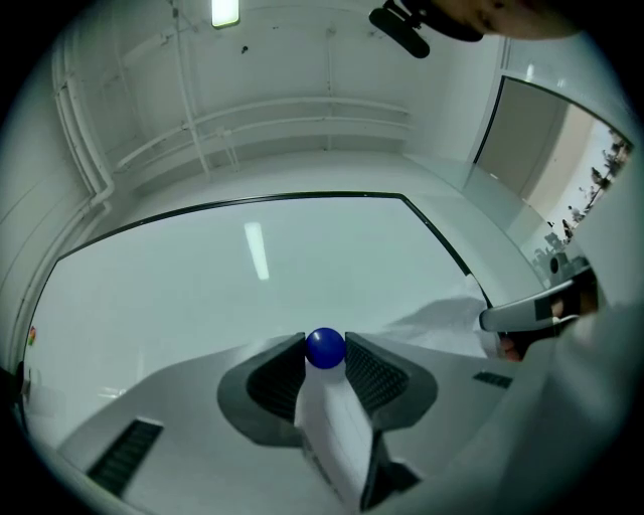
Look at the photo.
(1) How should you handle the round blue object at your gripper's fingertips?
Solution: Keep a gentle, steady, centred grip on it so its smooth, rounded surface doesn't slip out.
(2) As seen in the photo, which lies farther from the camera: the blue magnet at (325, 347) or point (331, 256)?
Solution: Probably point (331, 256).
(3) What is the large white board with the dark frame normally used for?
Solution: It is normally used for writing or drawing on with dry-erase markers.
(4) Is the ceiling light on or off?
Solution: The ceiling light is on.
(5) depth from camera for point (183, 261)
Give it in centimeters.
Solution: Depth: 15.0 cm.
(6) Tell me how far into the scene point (442, 236) sits, measured from the camera. Give it in centimeters.
Solution: Roughly 23.0 cm from the viewpoint.
(7) Depth reading at point (348, 125)? Give it in centimeters.
Solution: Looks like 136.0 cm.
